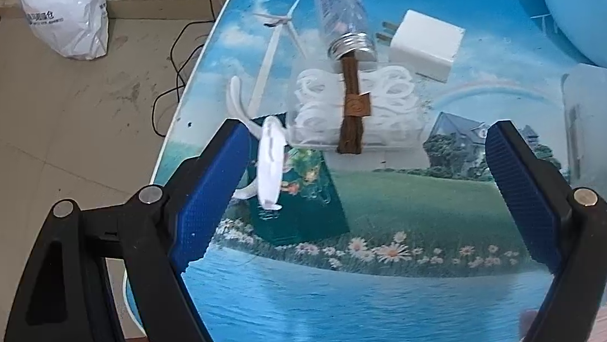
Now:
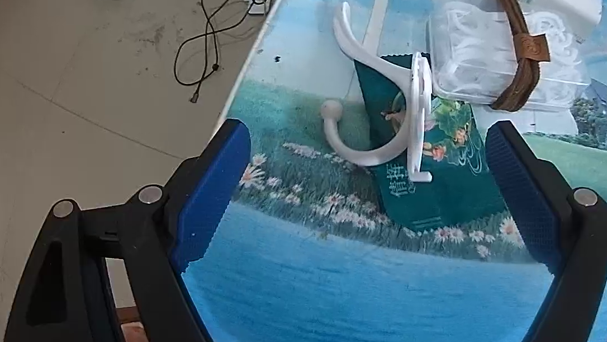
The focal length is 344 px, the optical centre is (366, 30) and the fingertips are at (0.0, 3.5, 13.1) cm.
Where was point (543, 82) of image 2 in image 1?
[374, 130]
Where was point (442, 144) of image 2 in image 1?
[295, 182]
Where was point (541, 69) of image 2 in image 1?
[364, 122]
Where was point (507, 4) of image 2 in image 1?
[346, 68]
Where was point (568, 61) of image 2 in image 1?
[402, 109]
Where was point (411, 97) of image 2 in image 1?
[260, 151]
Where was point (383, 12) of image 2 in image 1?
[265, 80]
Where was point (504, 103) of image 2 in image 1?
[343, 150]
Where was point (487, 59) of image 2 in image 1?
[327, 115]
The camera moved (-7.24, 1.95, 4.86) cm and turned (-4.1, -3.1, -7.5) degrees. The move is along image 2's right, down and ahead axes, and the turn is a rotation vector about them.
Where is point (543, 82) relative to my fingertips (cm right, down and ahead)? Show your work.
In image 1: (374, 130)
Lens distortion: too large to triangulate
Depth ≈ 14.0 cm
Right of the camera ≈ 8.0 cm
Down from the camera ≈ 2.3 cm
Offset = (right, down, depth) - fingertips = (8.0, 2.3, 14.0) - (0.0, 3.5, 13.1) = (8.0, -1.2, 0.9) cm
Would the fingertips close on that exact spot? no
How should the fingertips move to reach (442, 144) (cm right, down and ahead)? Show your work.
In image 1: (295, 182)
Lens distortion: too large to triangulate
Depth ≈ 13.8 cm
Right of the camera ≈ 3.2 cm
Down from the camera ≈ 4.8 cm
Offset = (right, down, depth) - fingertips = (3.2, 4.8, 13.8) - (0.0, 3.5, 13.1) = (3.2, 1.3, 0.7) cm
Would the fingertips close on that exact spot? maybe
